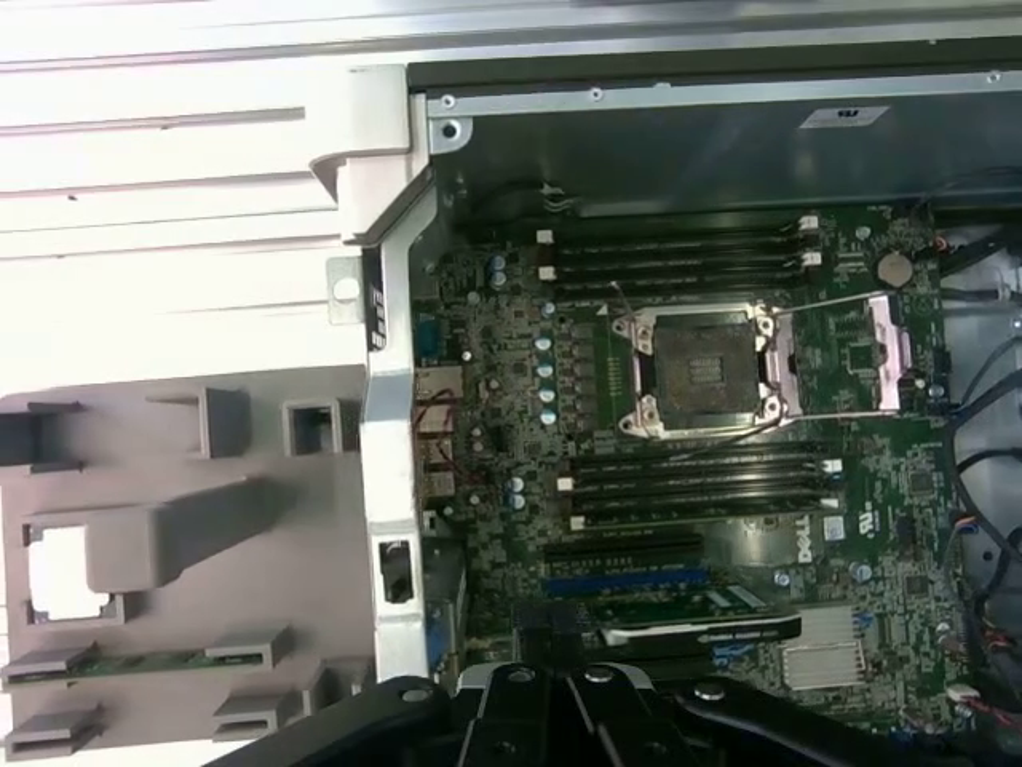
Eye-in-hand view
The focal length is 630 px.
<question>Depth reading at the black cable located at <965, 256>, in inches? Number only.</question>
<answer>15</answer>
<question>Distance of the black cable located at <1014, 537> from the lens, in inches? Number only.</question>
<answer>14</answer>
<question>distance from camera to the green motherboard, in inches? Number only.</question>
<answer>14</answer>
